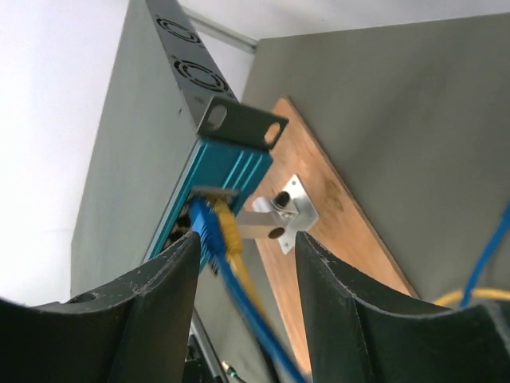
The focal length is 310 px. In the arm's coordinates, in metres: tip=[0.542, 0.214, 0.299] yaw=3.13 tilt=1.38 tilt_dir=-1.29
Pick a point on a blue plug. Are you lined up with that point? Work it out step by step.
Blue plug: at (209, 227)
Spot straight below the gripper: (481, 271)
Error right in the picture ≈ -0.015 m
Error up in the picture ≈ 0.005 m
Picture right, in the arm's axes = (cos(yaw), sin(yaw)) = (cos(3.13), sin(3.13)) = (-1.000, 0.012)
Picture up, in the arm's axes = (-sin(yaw), cos(yaw)) = (-0.012, -1.000)
Move = error right * picture right + error up * picture up = -0.015 * (-1.000, 0.012) + 0.005 * (-0.012, -1.000) = (0.015, -0.005) m
Goal = tip + move = (0.542, 0.214) + (0.015, -0.005) = (0.557, 0.209) m
Distance to move = sqrt(0.015^2 + (-0.005)^2) = 0.016 m
Lined up (within 0.02 m)? 0.016 < 0.02, so yes
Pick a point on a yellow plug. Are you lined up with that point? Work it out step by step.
Yellow plug: at (229, 231)
Spot straight below the gripper: (481, 271)
Error right in the picture ≈ -0.013 m
Error up in the picture ≈ 0.004 m
Picture right, in the arm's axes = (cos(yaw), sin(yaw)) = (cos(3.13), sin(3.13)) = (-1.000, 0.012)
Picture up, in the arm's axes = (-sin(yaw), cos(yaw)) = (-0.012, -1.000)
Move = error right * picture right + error up * picture up = -0.013 * (-1.000, 0.012) + 0.004 * (-0.012, -1.000) = (0.013, -0.004) m
Goal = tip + move = (0.542, 0.214) + (0.013, -0.004) = (0.555, 0.210) m
Distance to move = sqrt(0.013^2 + (-0.004)^2) = 0.014 m
Lined up (within 0.02 m)? 0.014 < 0.02, so yes
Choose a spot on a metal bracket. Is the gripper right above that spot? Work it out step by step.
Metal bracket: at (283, 211)
Spot straight below the gripper: (481, 271)
Error right in the picture ≈ -0.241 m
Error up in the picture ≈ 0.111 m
Picture right, in the arm's axes = (cos(yaw), sin(yaw)) = (cos(3.13), sin(3.13)) = (-1.000, 0.012)
Picture up, in the arm's axes = (-sin(yaw), cos(yaw)) = (-0.012, -1.000)
Move = error right * picture right + error up * picture up = -0.241 * (-1.000, 0.012) + 0.111 * (-0.012, -1.000) = (0.240, -0.114) m
Goal = tip + move = (0.542, 0.214) + (0.240, -0.114) = (0.782, 0.100) m
Distance to move = sqrt(0.240^2 + (-0.114)^2) = 0.266 m
Lined up (within 0.02 m)? 0.266 >= 0.02, so no
